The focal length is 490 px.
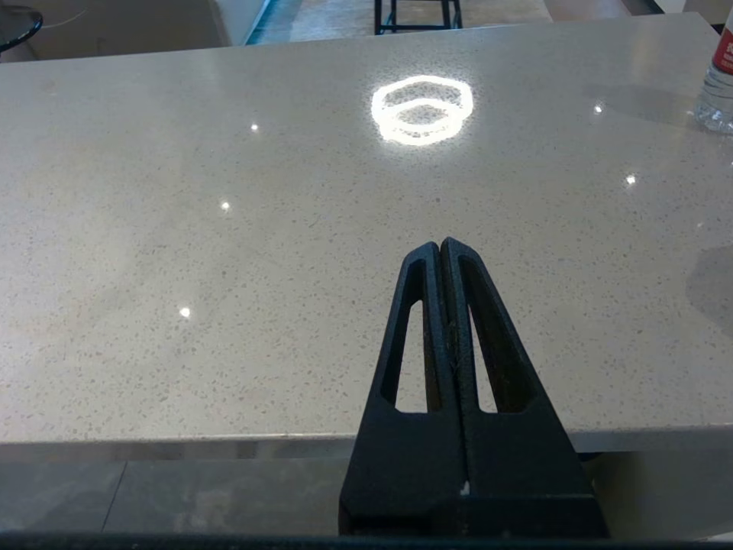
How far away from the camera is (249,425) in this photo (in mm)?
323

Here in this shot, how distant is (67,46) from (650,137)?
92.99 inches

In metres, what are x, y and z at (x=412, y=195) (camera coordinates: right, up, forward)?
(0.043, 0.074, 0.452)

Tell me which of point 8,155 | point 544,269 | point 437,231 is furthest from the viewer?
point 8,155

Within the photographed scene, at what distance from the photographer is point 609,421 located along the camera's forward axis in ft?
0.951

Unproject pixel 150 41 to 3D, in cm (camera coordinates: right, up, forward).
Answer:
(-92.3, 99.9, 213.5)

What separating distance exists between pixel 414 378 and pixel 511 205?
0.194m

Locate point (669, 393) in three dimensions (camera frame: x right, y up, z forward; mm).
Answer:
(194, -76, 295)

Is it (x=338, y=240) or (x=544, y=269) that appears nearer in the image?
(x=544, y=269)

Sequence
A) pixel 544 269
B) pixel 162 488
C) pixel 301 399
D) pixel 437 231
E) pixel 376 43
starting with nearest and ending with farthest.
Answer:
pixel 301 399, pixel 544 269, pixel 437 231, pixel 376 43, pixel 162 488

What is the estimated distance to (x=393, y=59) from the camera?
63.6 cm

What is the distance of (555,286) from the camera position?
1.186ft

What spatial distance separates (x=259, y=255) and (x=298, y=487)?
2.746 ft

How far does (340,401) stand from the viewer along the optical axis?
325mm

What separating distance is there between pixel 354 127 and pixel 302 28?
2.570 meters

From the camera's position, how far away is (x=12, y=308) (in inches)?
16.53

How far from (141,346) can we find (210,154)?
24.4 cm

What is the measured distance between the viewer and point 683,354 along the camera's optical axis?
311mm

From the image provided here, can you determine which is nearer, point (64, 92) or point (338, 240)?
point (338, 240)

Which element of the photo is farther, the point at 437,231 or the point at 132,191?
the point at 132,191

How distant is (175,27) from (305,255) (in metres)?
2.101

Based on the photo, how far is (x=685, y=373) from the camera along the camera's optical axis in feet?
0.993

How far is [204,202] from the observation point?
1.589 feet
